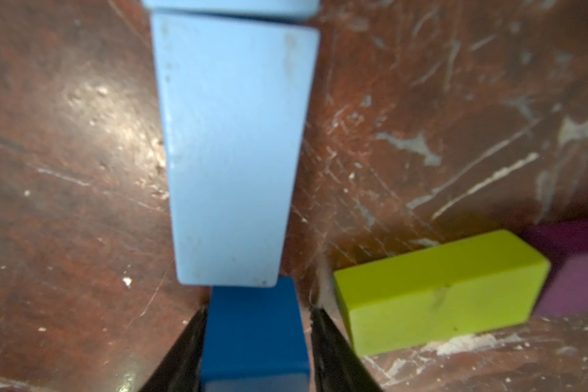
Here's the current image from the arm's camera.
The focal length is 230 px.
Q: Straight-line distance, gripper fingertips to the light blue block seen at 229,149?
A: approx. 7.4cm
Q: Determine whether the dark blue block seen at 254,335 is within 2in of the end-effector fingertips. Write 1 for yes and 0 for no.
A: 1
